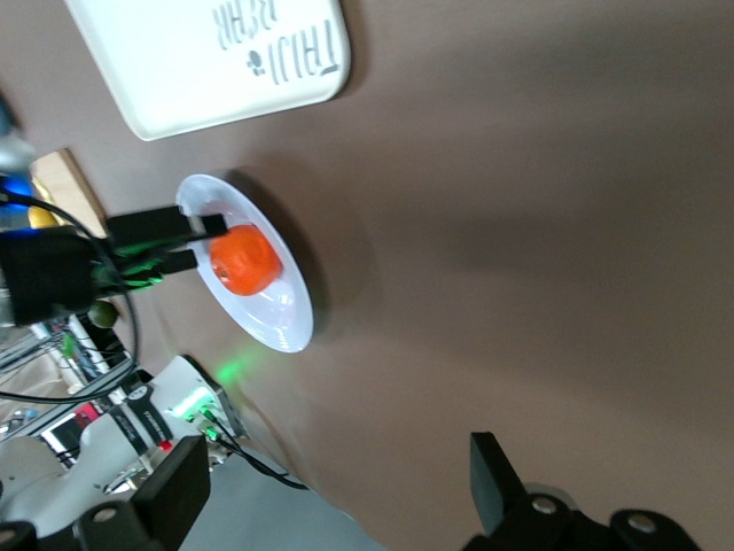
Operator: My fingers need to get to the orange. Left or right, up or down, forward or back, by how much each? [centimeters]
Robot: 10.9 centimeters left, 4.1 centimeters up, 28.4 centimeters forward
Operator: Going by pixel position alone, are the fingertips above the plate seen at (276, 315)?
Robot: No
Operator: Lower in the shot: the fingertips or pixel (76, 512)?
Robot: Pixel (76, 512)
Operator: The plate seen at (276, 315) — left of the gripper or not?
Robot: Yes
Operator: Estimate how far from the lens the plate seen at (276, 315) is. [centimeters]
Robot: About 51.3 centimeters
